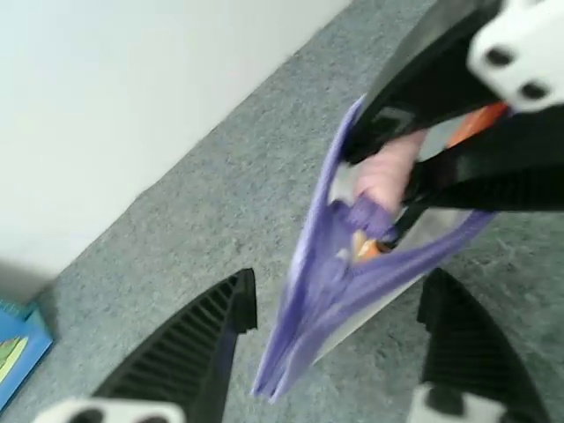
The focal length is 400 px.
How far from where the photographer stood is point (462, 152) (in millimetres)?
111

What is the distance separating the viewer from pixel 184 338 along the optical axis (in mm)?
98

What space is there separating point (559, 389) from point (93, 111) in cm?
49.1

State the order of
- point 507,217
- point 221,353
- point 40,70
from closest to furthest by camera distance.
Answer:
point 221,353, point 507,217, point 40,70

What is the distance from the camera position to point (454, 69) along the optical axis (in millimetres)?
82

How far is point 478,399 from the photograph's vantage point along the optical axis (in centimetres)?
7.1

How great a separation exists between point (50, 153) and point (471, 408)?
0.51 meters

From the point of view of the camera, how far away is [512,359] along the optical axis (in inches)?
3.19

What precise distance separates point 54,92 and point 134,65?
0.09 metres

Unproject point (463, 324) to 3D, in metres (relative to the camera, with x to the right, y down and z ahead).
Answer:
(0.043, 0.027, 0.093)

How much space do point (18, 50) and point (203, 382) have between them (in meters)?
0.42

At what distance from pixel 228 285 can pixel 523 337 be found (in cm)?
21.2

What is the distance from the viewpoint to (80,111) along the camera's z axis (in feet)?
1.50

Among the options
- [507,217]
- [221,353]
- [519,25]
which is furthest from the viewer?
[507,217]

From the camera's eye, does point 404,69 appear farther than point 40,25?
No

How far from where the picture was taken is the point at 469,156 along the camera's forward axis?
10.9cm

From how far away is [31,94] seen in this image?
419 mm

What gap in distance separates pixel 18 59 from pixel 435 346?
0.45m

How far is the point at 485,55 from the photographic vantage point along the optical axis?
7.3 centimetres

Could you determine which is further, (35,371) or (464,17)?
(35,371)

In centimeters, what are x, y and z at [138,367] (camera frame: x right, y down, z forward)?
(-3.0, 3.5, 8.8)

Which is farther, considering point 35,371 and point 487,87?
point 35,371

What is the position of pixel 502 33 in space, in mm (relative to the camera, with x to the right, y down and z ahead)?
(39, -30, 69)
